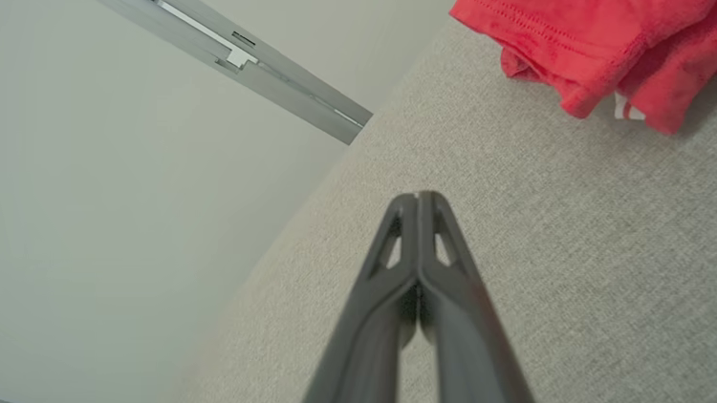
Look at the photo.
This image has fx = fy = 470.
### distance camera the point at 162,366
Reply in plain English.
That's 111.6 cm.

### how far is it the point at 16,1 to the point at 522,294
Reply in plain English.
78.1 cm

### How much distance separates the camera from the point at 172,120? Reply in plain English.
Looks like 77.5 cm.

### Give the depth of the point at 563,62 relative to the camera. Reply in plain English.
19.4 cm from the camera.

### So how far away from us is the point at 417,228 in this picture? Reply in plain English.
That's 9.1 cm.

